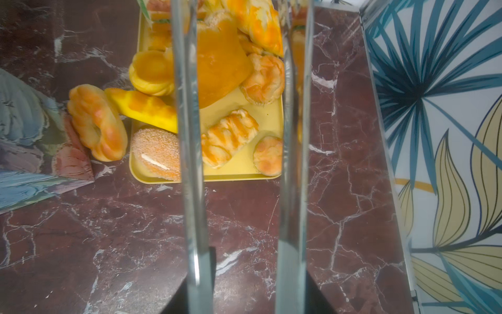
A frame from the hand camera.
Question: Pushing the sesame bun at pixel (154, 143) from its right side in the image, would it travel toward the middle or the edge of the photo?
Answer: the edge

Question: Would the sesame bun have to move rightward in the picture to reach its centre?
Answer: yes

